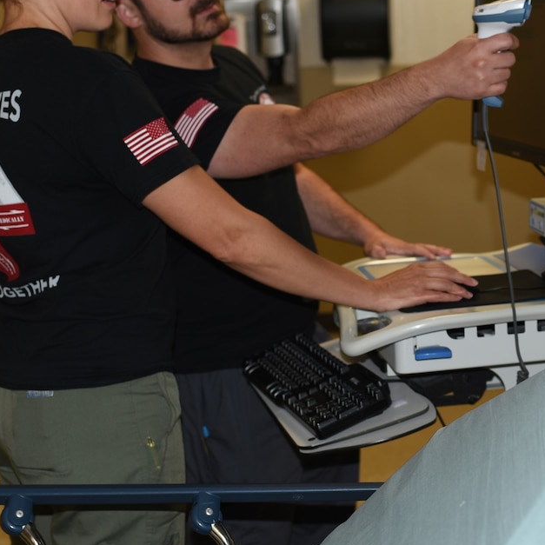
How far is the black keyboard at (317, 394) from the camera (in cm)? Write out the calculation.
Edges: (244, 367), (390, 403)
Physical span ≈ 27.7 cm
Span in the image = √((390 - 244)² + (403 - 367)²) = 150 px
Focal length ≈ 1020 px
Depth = focal length · physical span / span in the image = 1020 · 27.7 / 150 = 188.4 cm
